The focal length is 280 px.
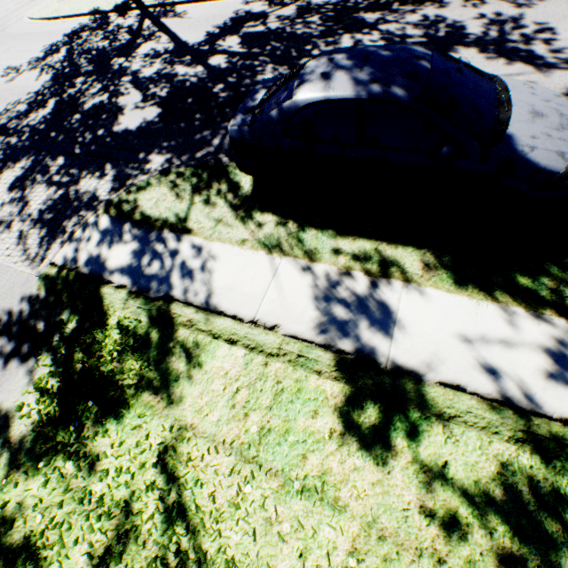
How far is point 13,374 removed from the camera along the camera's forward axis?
4371mm

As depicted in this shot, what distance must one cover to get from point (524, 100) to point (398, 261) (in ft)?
8.38

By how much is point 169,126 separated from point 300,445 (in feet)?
24.9

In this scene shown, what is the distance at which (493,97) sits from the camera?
3697 mm

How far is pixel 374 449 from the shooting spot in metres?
3.03

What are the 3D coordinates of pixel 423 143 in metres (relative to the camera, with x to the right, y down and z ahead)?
(1.71, -1.72, 3.48)

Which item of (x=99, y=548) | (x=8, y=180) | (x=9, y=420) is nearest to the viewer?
(x=99, y=548)

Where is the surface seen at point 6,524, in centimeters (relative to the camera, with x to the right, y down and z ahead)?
(-319, 277, 327)

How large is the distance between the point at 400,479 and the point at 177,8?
16.9 metres

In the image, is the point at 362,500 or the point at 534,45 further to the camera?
the point at 534,45

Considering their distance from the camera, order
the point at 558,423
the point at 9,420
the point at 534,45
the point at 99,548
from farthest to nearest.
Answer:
the point at 534,45 > the point at 9,420 > the point at 99,548 > the point at 558,423

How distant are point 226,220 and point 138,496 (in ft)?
13.1

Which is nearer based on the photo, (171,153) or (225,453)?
(225,453)

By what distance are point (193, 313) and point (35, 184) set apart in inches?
241

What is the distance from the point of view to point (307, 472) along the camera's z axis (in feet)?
9.98

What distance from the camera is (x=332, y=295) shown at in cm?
389

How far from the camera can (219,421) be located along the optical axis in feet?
11.4

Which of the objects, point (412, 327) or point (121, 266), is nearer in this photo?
point (412, 327)

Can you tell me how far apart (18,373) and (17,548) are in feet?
7.39

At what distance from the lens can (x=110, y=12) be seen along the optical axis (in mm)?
13156

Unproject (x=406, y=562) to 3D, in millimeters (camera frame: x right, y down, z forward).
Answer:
(1112, 2516, 2568)

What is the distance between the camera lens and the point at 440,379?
3148mm

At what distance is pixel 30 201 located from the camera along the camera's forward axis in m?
6.51
